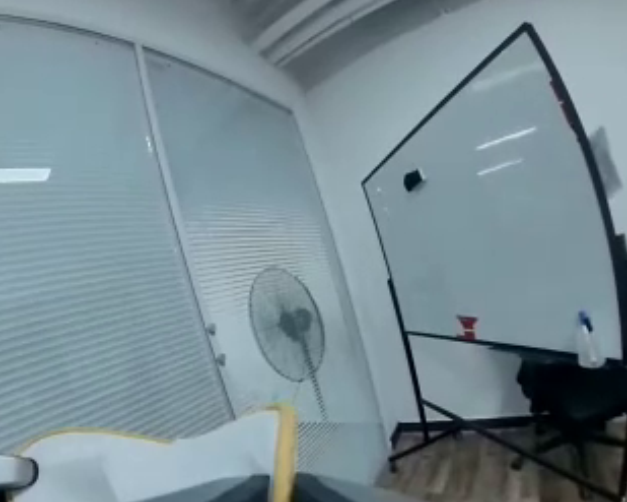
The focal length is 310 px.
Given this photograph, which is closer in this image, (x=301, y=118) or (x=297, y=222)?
(x=297, y=222)

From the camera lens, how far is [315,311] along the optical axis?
1542 mm

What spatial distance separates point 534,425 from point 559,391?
2.083ft

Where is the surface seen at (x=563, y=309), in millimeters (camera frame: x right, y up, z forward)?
(727, -128, 758)

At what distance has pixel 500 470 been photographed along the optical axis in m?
1.217

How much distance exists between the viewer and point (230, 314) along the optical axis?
3.518ft

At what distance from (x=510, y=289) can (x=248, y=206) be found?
3.587 feet

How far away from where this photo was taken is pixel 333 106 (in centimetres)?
224.7

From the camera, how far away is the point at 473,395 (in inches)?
66.21

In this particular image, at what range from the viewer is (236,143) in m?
1.478

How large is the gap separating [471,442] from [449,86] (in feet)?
7.277

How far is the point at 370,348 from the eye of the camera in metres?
1.955

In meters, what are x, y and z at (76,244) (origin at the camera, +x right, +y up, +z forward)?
(-0.647, 0.050, 0.717)

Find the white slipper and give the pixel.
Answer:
(124, 466)

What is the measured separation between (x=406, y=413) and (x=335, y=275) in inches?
43.43

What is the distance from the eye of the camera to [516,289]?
0.930 metres

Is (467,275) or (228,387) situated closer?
(228,387)

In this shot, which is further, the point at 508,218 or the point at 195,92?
the point at 195,92
